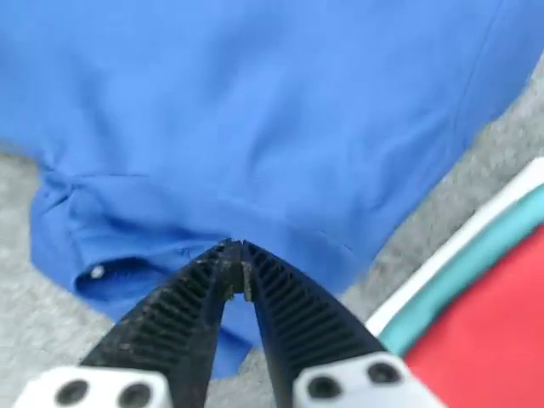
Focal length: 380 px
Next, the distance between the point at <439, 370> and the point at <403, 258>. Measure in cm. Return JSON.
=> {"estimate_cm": 5.2}
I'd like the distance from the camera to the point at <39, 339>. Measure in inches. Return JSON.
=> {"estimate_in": 7.2}
